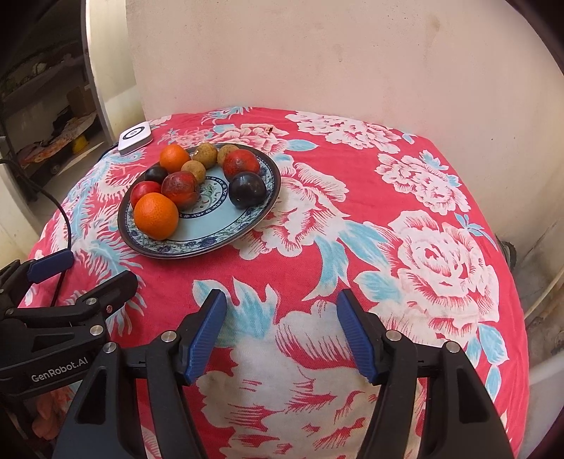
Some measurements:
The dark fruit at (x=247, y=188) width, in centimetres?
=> 2.8 centimetres
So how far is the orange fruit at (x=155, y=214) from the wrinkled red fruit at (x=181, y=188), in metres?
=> 0.031 metres
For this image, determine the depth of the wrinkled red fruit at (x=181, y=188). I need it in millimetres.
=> 149 millimetres
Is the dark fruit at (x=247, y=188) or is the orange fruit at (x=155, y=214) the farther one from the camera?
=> the dark fruit
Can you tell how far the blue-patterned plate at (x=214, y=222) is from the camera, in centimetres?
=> 15.9 centimetres
